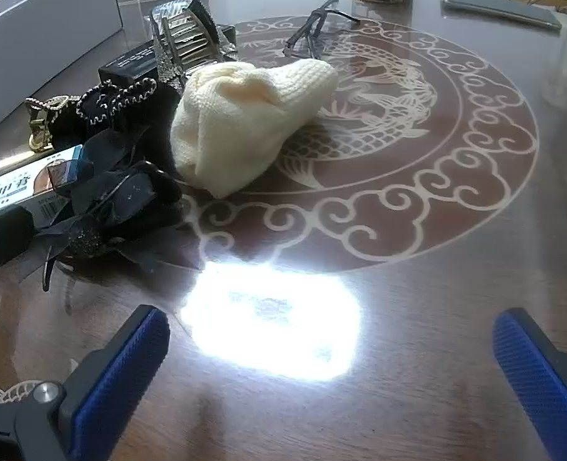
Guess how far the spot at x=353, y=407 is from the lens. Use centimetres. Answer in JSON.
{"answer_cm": 12.6}
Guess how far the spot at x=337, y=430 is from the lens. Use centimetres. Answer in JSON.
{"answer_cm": 12.1}
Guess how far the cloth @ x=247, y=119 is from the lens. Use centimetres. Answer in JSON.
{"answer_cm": 18.3}
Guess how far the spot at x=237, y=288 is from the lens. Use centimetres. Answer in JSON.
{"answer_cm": 16.6}
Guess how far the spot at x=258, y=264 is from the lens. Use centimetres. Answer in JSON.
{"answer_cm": 17.4}
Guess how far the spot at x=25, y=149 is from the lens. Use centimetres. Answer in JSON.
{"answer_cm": 26.6}
